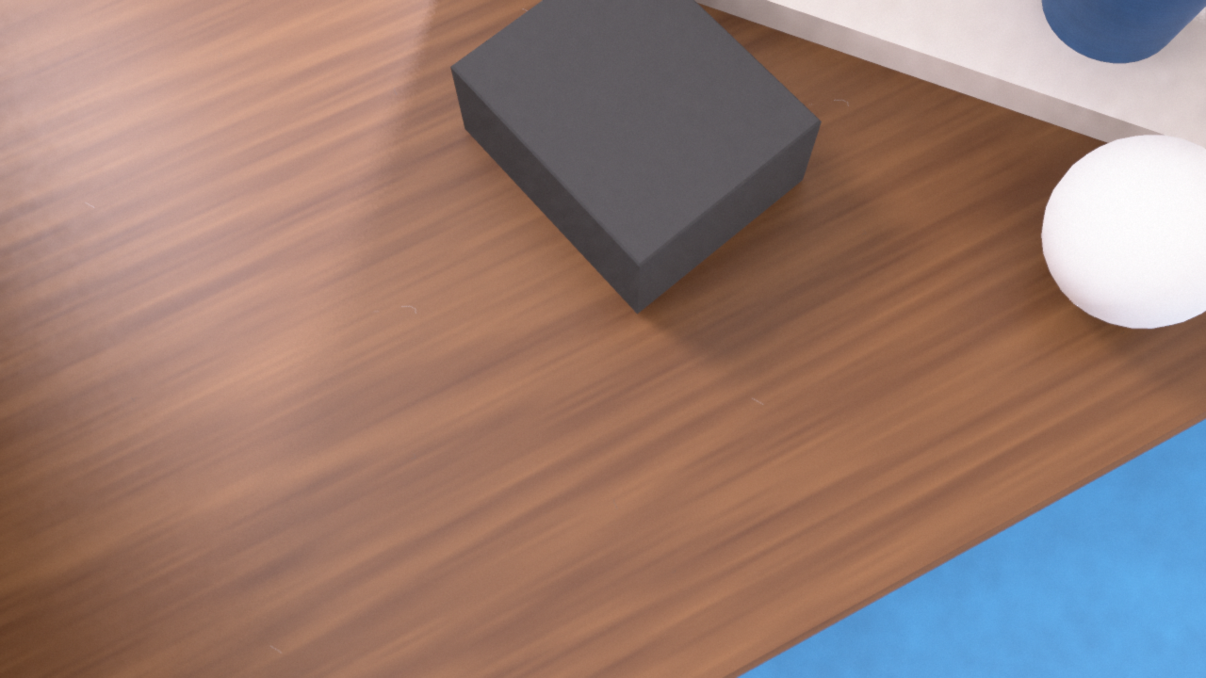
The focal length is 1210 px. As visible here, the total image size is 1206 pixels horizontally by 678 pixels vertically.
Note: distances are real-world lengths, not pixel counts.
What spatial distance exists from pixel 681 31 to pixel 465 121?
90 millimetres

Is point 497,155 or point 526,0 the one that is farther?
point 526,0

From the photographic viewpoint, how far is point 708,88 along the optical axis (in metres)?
0.425

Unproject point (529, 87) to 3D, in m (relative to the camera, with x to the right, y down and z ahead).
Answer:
(-0.026, -0.089, 0.426)

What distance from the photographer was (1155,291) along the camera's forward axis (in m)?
0.395

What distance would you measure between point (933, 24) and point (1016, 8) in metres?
0.033

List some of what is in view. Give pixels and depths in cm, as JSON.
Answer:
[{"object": "ball", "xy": [1132, 232], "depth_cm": 39.0}]

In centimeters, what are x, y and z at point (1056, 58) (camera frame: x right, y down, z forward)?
(17.4, -10.7, 46.2)

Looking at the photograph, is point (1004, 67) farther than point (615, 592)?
Yes

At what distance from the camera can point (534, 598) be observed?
411mm

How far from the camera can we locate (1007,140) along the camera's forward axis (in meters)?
0.469

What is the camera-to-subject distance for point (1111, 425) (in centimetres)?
43.0

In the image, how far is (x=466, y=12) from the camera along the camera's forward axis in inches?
19.31

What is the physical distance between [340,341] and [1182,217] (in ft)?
0.952

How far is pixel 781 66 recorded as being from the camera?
0.481 meters

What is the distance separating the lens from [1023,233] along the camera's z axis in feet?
1.495

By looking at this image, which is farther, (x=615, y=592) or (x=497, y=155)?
(x=497, y=155)
